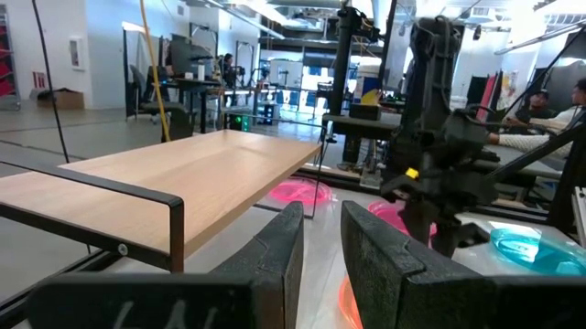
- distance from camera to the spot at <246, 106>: 479 cm.
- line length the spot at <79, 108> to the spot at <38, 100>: 71 cm.
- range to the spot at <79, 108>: 538 cm.
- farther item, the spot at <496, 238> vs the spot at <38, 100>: The spot at <38, 100>.
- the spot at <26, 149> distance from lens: 315 cm.
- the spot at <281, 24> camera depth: 477 cm.
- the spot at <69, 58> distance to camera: 516 cm.
